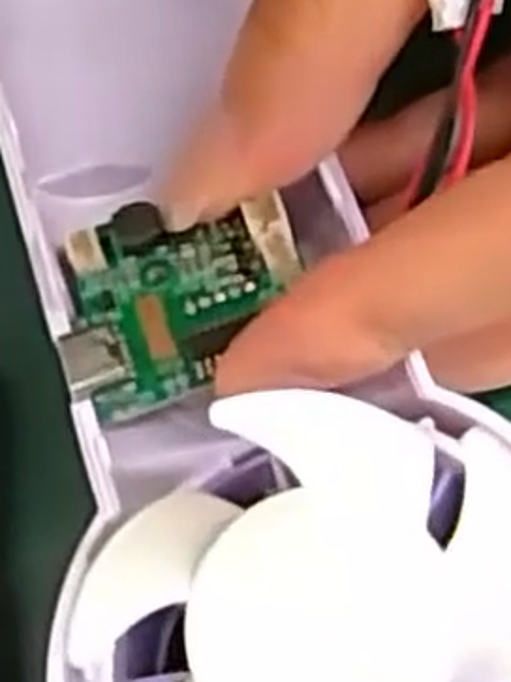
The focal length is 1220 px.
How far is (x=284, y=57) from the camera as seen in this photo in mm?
148

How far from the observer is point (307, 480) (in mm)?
128

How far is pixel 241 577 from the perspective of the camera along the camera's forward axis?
4.90 inches

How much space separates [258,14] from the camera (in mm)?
153

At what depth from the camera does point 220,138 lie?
156 millimetres

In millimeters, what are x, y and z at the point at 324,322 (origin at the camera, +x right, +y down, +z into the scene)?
(8, -2, 137)

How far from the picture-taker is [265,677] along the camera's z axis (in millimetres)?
120

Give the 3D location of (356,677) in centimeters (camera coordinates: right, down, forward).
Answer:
(1.0, 3.3, 11.9)

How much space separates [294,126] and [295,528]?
51mm

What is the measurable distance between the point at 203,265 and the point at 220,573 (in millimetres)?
49

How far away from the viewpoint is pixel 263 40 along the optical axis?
0.152 m

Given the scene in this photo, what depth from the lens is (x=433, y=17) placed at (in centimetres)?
14.6

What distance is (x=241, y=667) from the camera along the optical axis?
0.397 feet

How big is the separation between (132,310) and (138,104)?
44 mm

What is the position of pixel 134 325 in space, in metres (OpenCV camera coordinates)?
(-0.015, -0.002, 0.158)
